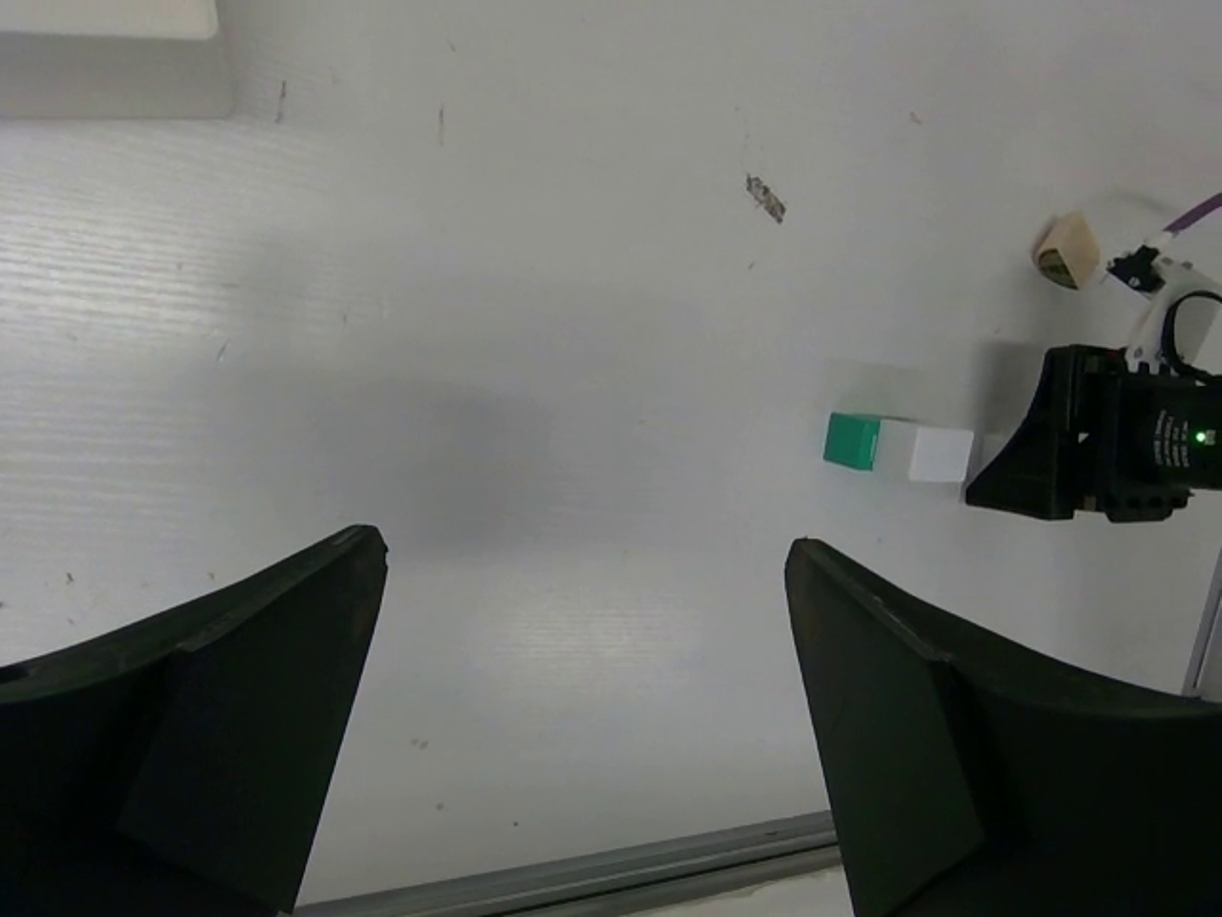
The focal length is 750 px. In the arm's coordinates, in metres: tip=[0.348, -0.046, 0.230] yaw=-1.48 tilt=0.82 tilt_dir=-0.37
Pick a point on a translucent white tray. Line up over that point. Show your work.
Translucent white tray: pixel (105, 50)
Going straight down, the gripper lands at: (394, 428)
Gap right in the image ≈ -0.089 m
Gap up in the image ≈ 0.121 m
Image right, in the arm's axes = (cos(yaw), sin(yaw)) = (cos(-1.48), sin(-1.48)) = (0.091, -0.996)
Image up, in the arm's axes = (-sin(yaw), cos(yaw)) = (0.996, 0.091)
Move = gap right × image right + gap up × image up = -0.089 × (0.091, -0.996) + 0.121 × (0.996, 0.091) = (0.112, 0.100) m
Target = tip + move = (0.348, -0.046) + (0.112, 0.100) = (0.460, 0.054) m
Distance to move = √(0.112² + 0.100²) = 0.150 m
Lined up before moving (within 0.02 m)? 0.150 ≥ 0.02, so no
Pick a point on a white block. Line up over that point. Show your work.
White block: pixel (940, 453)
Going straight down, the gripper lands at: (394, 428)
Gap right in the image ≈ 0.282 m
Gap up in the image ≈ -0.021 m
Image right, in the arm's axes = (cos(yaw), sin(yaw)) = (cos(-1.48), sin(-1.48)) = (0.091, -0.996)
Image up, in the arm's axes = (-sin(yaw), cos(yaw)) = (0.996, 0.091)
Move = gap right × image right + gap up × image up = 0.282 × (0.091, -0.996) + (-0.021) × (0.996, 0.091) = (0.005, -0.283) m
Target = tip + move = (0.348, -0.046) + (0.005, -0.283) = (0.353, -0.329) m
Distance to move = √(0.005² + (-0.283)²) = 0.283 m
Lined up before moving (within 0.02 m)? 0.283 ≥ 0.02, so no
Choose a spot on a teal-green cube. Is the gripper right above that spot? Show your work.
Teal-green cube: pixel (854, 442)
Going straight down, the gripper lands at: (394, 428)
Gap right in the image ≈ 0.254 m
Gap up in the image ≈ -0.017 m
Image right, in the arm's axes = (cos(yaw), sin(yaw)) = (cos(-1.48), sin(-1.48)) = (0.091, -0.996)
Image up, in the arm's axes = (-sin(yaw), cos(yaw)) = (0.996, 0.091)
Move = gap right × image right + gap up × image up = 0.254 × (0.091, -0.996) + (-0.017) × (0.996, 0.091) = (0.006, -0.255) m
Target = tip + move = (0.348, -0.046) + (0.006, -0.255) = (0.354, -0.301) m
Distance to move = √(0.006² + (-0.255)²) = 0.255 m
Lined up (within 0.02 m)? 0.255 ≥ 0.02, so no
